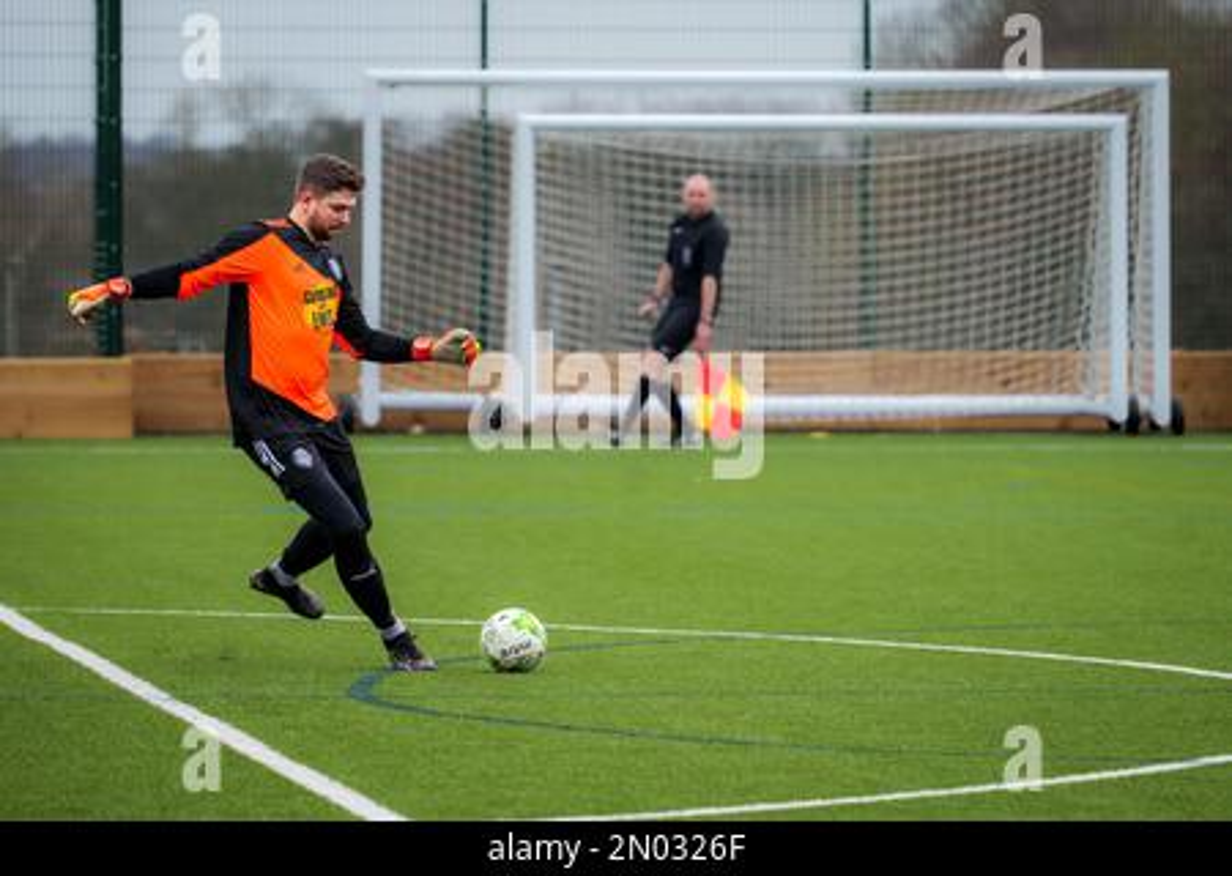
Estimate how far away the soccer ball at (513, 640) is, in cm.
1800.0
